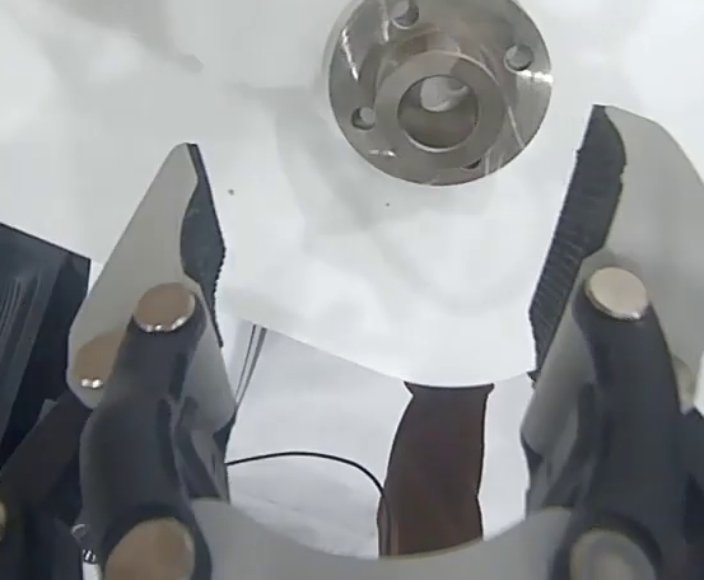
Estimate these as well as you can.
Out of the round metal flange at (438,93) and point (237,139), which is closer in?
The round metal flange at (438,93)
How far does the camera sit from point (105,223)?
Roughly 198 millimetres
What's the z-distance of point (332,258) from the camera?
Roughly 194 millimetres
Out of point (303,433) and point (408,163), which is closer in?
Point (408,163)
